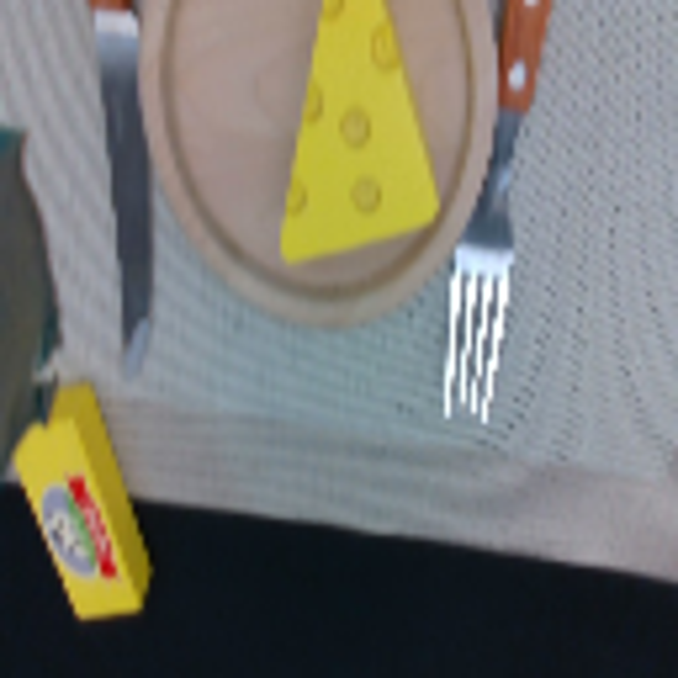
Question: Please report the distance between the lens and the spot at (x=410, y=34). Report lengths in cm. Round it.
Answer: roughly 22 cm

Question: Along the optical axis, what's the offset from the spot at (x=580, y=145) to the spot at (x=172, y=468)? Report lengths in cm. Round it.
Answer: roughly 4 cm

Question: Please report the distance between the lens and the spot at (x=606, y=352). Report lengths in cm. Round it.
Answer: roughly 29 cm

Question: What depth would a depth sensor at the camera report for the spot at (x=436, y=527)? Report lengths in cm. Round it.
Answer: roughly 32 cm

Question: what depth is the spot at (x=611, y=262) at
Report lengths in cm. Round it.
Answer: roughly 28 cm

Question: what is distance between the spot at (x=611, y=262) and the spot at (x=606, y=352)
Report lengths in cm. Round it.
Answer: roughly 3 cm

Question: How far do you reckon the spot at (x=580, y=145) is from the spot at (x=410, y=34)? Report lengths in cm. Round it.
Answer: roughly 8 cm

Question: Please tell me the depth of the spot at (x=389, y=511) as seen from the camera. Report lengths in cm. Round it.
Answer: roughly 32 cm

